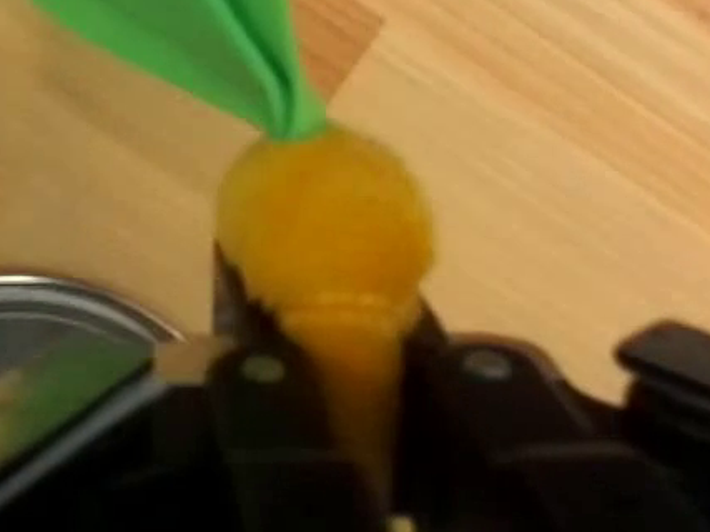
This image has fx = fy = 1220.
The distance between the lens and pixel (468,238) is 244 mm.
The estimated depth of pixel (431,2) from the camera is 230 mm.
Seen from the camera, pixel (72,306) lies at a depth of 229 mm.
